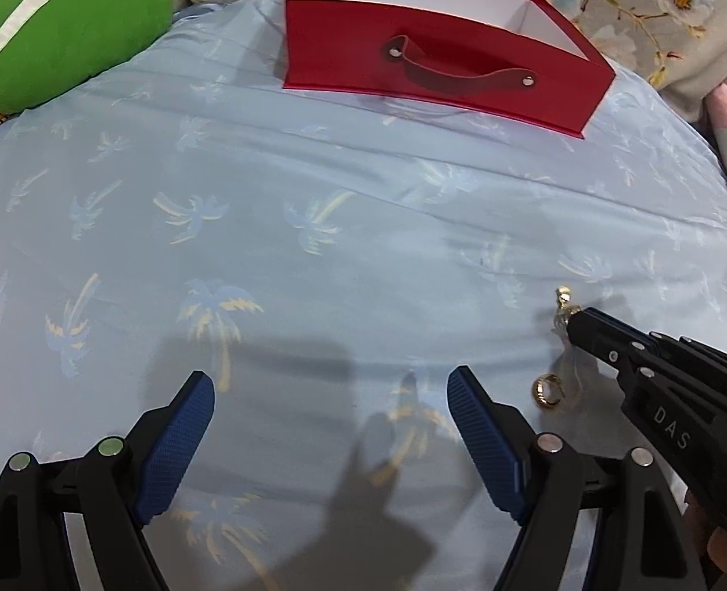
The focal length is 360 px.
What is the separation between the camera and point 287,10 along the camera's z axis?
0.711 feet

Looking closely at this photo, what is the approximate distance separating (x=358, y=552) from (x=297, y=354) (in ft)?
0.30

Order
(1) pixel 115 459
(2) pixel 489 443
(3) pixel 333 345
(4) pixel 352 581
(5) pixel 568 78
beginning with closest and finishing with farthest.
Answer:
1. (1) pixel 115 459
2. (2) pixel 489 443
3. (4) pixel 352 581
4. (3) pixel 333 345
5. (5) pixel 568 78

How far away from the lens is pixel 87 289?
6.14 inches

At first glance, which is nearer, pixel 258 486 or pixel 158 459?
pixel 158 459

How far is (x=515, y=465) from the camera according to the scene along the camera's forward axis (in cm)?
7.2

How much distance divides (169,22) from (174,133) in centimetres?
32.3

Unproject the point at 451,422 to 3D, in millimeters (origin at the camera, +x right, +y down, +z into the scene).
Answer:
(40, 57, 151)

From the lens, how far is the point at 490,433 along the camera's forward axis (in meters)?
0.09

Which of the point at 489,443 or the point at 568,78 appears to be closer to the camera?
the point at 489,443

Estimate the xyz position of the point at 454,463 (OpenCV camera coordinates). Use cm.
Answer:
(4.1, 7.3, 14.1)

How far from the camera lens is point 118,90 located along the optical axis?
270 mm

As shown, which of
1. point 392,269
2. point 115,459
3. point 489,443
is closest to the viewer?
point 115,459

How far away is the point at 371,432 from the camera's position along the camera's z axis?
145mm

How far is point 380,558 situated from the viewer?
0.382 feet

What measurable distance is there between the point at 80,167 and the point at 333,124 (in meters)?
0.21

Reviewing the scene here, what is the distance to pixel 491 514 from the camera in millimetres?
130

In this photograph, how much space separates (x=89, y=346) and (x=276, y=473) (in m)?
0.11

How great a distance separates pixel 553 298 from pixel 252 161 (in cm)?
21.2

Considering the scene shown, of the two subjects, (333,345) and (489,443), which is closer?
(489,443)

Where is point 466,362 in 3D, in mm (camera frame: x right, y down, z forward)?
(50, 33, 166)

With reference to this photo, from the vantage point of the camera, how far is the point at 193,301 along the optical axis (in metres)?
0.16

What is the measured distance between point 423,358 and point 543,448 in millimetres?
92
